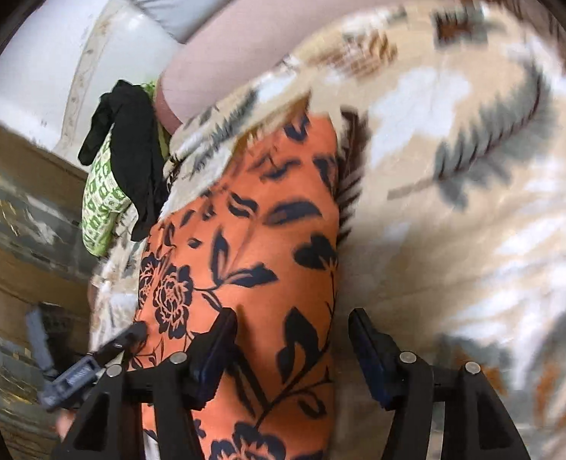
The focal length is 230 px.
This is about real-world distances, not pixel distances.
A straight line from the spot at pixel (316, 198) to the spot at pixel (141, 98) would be 0.655 m long.
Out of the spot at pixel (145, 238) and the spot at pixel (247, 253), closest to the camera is the spot at pixel (247, 253).
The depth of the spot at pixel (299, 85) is 0.283 m.
